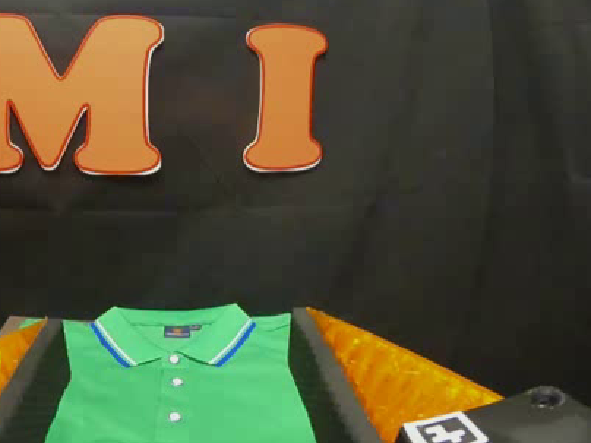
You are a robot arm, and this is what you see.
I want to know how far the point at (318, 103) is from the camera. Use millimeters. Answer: Somewhere near 938mm.
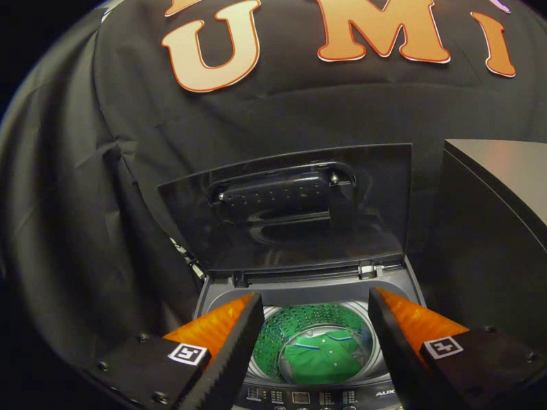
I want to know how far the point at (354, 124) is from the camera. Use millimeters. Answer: Somewhere near 569mm.
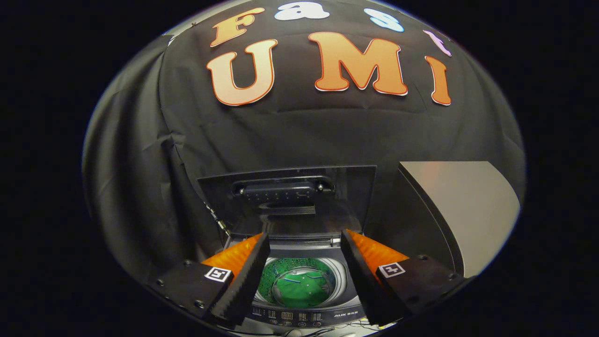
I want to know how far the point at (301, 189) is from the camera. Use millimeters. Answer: Somewhere near 274mm.
